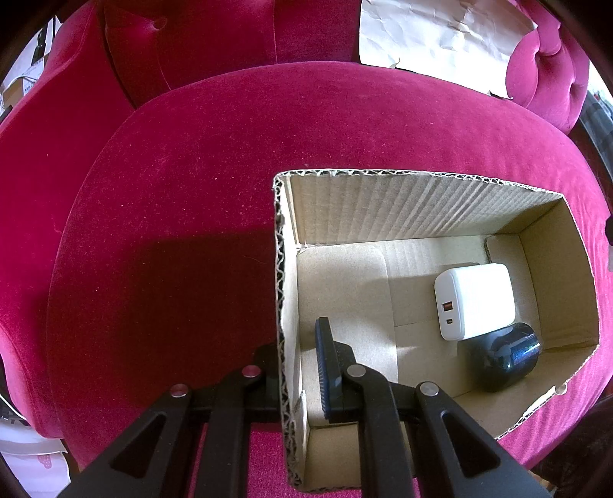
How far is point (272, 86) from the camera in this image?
21.7 centimetres

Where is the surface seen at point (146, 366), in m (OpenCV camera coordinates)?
(-0.107, 0.069, 0.123)

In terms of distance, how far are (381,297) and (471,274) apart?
58mm

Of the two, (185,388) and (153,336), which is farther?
(153,336)

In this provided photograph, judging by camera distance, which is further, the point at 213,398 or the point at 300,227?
the point at 300,227

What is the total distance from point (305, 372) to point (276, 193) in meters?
0.095

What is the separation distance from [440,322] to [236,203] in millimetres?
157

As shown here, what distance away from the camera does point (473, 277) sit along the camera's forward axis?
0.357 ft

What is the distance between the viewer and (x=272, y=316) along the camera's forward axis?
133 millimetres

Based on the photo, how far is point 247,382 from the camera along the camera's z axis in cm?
7.1

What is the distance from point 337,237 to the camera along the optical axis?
0.137m

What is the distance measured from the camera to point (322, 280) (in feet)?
0.453

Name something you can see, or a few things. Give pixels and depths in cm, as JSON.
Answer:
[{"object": "white USB charger", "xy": [475, 301], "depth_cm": 10.4}, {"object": "open cardboard box", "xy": [402, 207], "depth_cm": 11.1}]

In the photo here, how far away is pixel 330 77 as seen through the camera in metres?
0.220

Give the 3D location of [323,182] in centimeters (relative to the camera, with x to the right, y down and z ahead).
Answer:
(0.9, -3.5, 9.4)

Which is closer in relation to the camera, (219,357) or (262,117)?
(219,357)

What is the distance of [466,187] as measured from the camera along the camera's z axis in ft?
0.309

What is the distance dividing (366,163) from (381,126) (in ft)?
0.185
